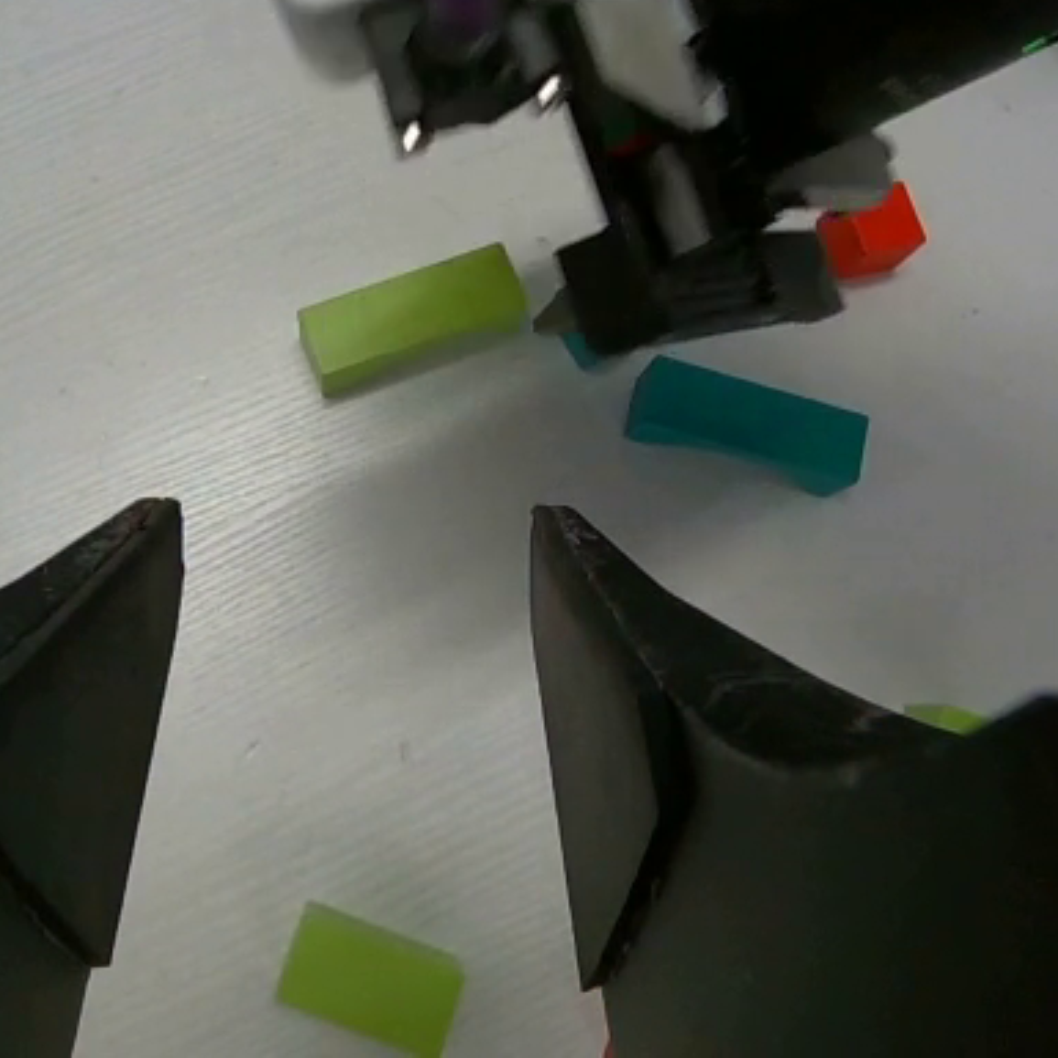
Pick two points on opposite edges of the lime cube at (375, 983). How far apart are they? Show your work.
Real size ≈ 5.1 cm
Opposite edges: (290, 950), (454, 1014)
Size in the image = √((454 - 290)² + (1014 - 950)²) = 176 px
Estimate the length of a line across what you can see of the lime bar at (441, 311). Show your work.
Real size ≈ 7.7 cm
Opposite edges: (308, 358), (521, 283)
Size in the image = √((521 - 308)² + (358 - 283)²) = 226 px
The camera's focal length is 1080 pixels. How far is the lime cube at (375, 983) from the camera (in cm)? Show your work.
Depth = focal length × real size / size in the image = 1080 × 5.1 / 176 = 31.3 cm
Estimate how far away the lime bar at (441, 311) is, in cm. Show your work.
Depth = focal length × real size / size in the image = 1080 × 7.7 / 226 = 36.8 cm
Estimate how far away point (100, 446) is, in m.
0.369
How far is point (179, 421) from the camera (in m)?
0.373
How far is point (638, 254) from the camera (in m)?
0.180
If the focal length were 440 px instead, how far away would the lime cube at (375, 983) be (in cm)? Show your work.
Depth = focal length × real size / size in the image = 440 × 5.1 / 176 = 12.8 cm
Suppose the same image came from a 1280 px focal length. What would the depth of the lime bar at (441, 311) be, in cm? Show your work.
Depth = focal length × real size / size in the image = 1280 × 7.7 / 226 = 43.6 cm
